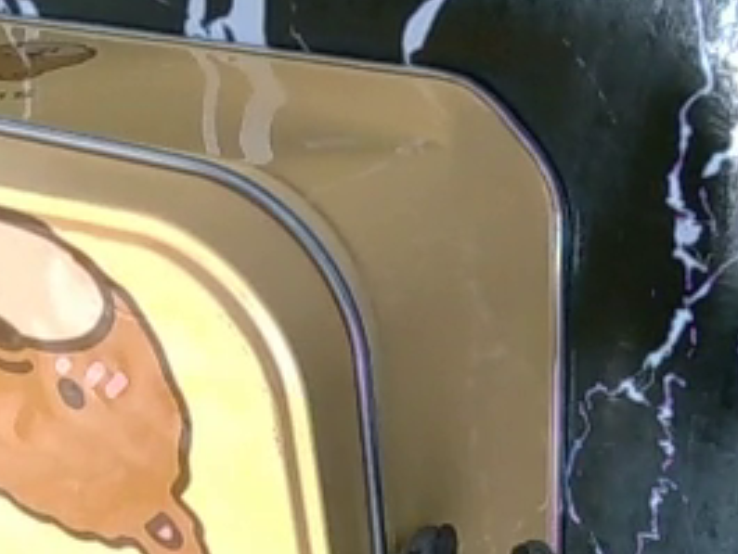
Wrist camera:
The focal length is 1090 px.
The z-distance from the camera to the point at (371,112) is 15 centimeters.
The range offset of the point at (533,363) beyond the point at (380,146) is 2 centimeters.
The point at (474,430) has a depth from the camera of 15 centimeters.
